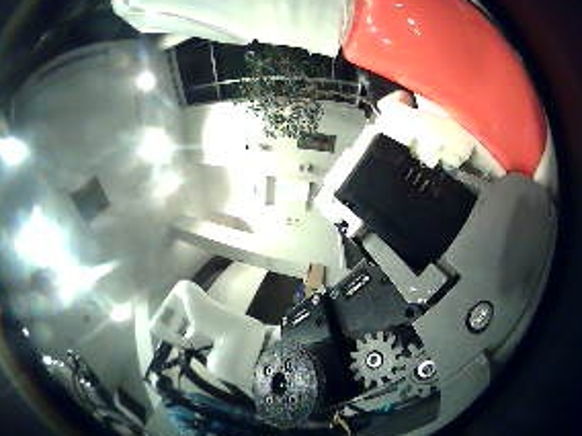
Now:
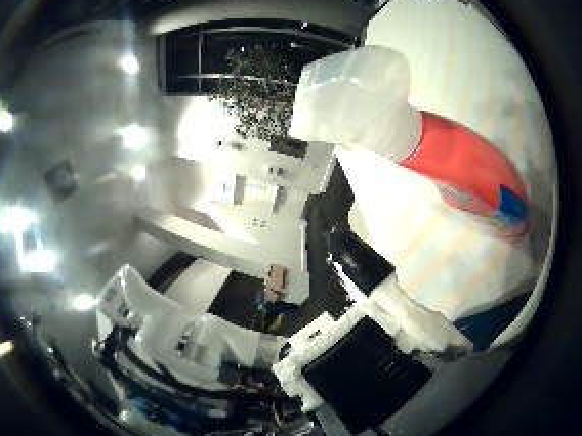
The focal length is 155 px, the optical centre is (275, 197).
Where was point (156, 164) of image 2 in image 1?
[186, 173]
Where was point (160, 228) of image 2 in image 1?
[196, 234]
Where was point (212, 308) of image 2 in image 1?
[249, 311]
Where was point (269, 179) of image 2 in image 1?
[300, 176]
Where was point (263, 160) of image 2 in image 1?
[292, 158]
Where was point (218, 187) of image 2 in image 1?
[249, 189]
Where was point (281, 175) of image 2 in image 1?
[312, 171]
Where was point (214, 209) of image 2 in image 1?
[246, 212]
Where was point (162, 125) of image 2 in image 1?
[187, 135]
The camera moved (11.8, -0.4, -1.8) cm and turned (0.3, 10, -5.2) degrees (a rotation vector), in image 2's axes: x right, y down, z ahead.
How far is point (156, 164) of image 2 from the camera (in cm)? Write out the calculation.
Match in image 1: (186, 173)
Lens distortion: too large to triangulate
Depth by eye: about 342.0 cm
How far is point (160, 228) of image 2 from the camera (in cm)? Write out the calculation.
Match in image 1: (196, 234)
Lens distortion: too large to triangulate
Depth by eye: about 304.7 cm
